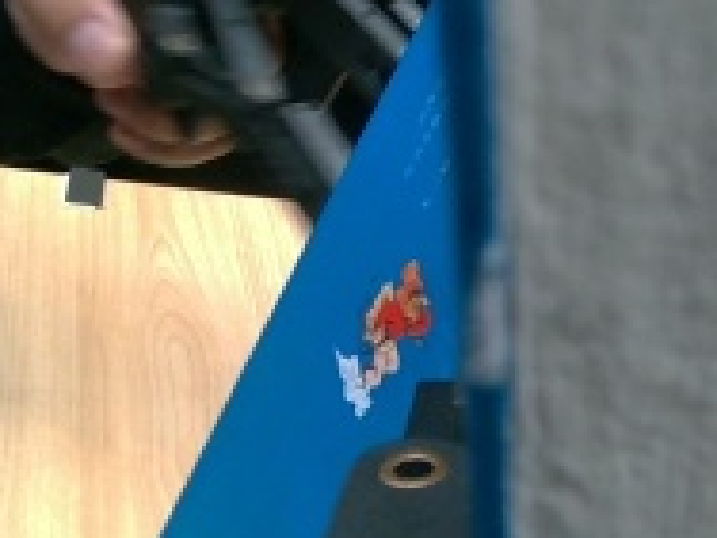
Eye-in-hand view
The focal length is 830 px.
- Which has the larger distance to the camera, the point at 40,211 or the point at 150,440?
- The point at 40,211
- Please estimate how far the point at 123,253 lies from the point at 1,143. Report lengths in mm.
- 201 millimetres
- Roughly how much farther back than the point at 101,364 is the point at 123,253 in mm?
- 86 millimetres
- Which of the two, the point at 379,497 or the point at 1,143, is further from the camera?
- The point at 1,143
